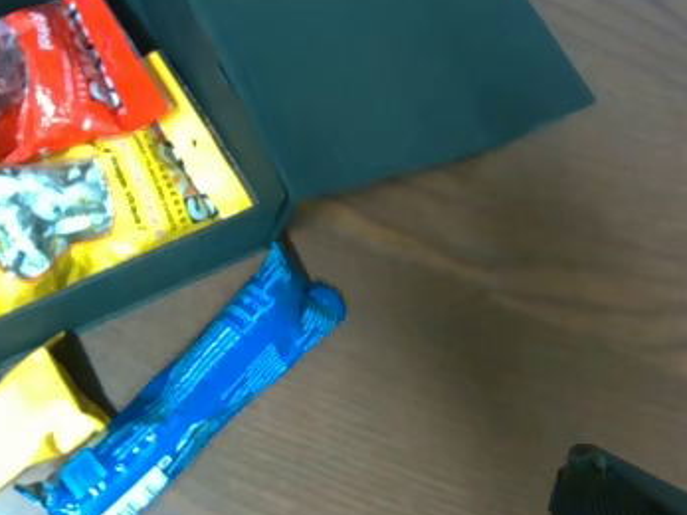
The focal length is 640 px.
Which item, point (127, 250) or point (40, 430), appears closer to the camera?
point (40, 430)

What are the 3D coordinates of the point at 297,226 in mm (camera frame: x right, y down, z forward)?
(-28, -18, 377)

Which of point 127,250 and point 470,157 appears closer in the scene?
point 127,250

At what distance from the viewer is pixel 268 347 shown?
0.310 m

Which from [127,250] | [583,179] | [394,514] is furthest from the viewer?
[583,179]

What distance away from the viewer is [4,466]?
0.280 metres

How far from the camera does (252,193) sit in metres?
0.340

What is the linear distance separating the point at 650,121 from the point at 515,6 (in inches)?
4.56

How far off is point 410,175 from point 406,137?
0.023m

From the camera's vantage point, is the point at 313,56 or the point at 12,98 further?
the point at 313,56

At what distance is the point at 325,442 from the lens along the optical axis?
1.141 ft

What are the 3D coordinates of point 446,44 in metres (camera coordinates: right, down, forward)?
(0.064, -0.137, 0.430)

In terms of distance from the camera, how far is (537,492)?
37.0 cm

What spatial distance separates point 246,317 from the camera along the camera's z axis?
0.308 meters

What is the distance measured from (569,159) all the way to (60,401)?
1.106ft

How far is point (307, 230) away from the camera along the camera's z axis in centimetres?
37.8

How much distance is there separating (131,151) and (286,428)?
168mm

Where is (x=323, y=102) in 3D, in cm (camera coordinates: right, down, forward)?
(-1.4, -9.5, 39.8)

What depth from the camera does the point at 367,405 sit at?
35.9 centimetres

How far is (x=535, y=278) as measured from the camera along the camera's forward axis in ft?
1.331

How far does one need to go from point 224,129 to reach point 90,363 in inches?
5.67

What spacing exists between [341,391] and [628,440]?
16.7 cm

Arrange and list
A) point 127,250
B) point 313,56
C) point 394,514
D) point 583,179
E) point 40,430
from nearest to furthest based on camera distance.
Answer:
point 40,430 < point 127,250 < point 394,514 < point 313,56 < point 583,179
